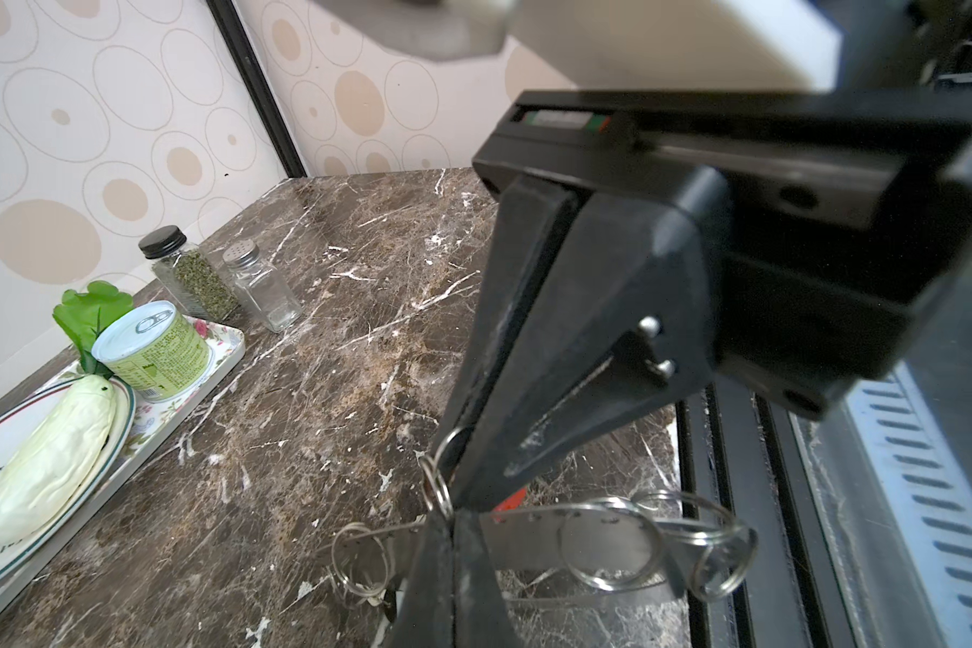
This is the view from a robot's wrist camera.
Q: fingertips to the marble under 20 in?
A: Yes.
